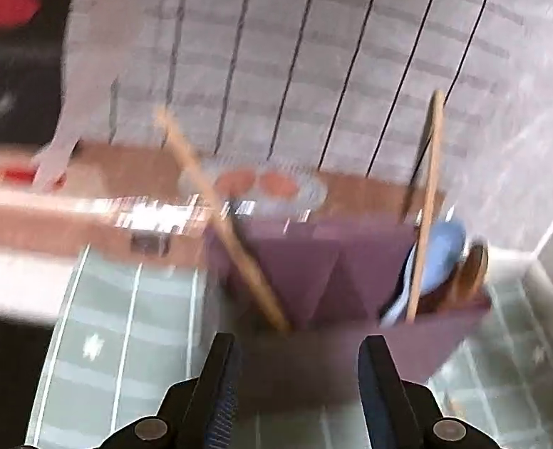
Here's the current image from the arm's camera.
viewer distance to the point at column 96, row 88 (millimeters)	285
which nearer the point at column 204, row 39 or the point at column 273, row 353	point at column 273, row 353
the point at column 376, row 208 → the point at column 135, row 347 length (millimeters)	227
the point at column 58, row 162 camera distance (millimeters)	318
